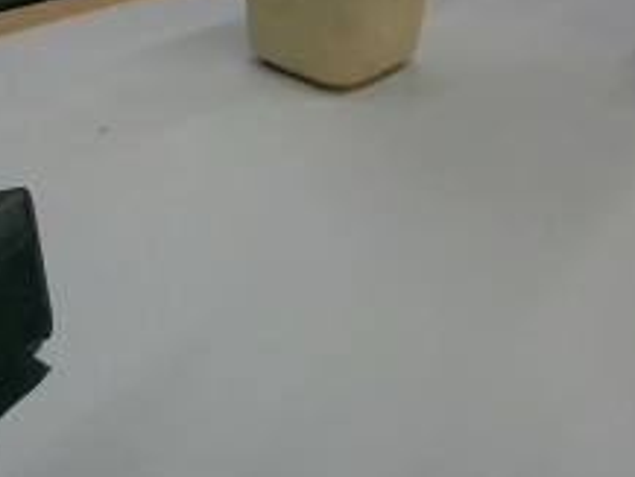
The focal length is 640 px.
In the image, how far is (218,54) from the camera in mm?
387

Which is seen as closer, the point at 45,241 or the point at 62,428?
the point at 62,428

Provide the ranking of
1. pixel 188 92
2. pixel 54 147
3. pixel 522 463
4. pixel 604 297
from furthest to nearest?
pixel 188 92
pixel 54 147
pixel 604 297
pixel 522 463

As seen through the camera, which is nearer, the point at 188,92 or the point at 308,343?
the point at 308,343

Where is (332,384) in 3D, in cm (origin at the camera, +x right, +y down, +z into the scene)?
(0.4, 4.4, 18.9)

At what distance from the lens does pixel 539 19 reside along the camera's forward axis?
0.462 meters

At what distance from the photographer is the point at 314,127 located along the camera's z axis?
317 mm

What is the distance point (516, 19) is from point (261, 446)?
1.292 ft

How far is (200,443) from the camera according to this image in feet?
0.563

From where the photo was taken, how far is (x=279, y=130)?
1.030ft

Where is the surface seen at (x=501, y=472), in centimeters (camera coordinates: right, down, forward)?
(4.9, 6.2, 16.9)

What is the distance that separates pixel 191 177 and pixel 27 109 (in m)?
0.107

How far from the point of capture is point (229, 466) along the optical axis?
166mm

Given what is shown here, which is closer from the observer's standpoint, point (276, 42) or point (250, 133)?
point (250, 133)

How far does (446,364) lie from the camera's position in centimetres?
19.9

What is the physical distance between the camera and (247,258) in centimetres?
23.4

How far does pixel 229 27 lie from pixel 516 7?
0.720 feet

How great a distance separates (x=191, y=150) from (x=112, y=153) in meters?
0.035

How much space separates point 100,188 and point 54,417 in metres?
0.115

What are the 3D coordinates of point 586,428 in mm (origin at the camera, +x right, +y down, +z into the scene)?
(77, 54, 181)

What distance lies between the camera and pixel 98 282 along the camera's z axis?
220mm

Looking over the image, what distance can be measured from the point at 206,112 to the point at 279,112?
3.7 centimetres

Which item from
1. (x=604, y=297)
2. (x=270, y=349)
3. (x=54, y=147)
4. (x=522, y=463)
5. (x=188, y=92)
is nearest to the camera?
(x=522, y=463)
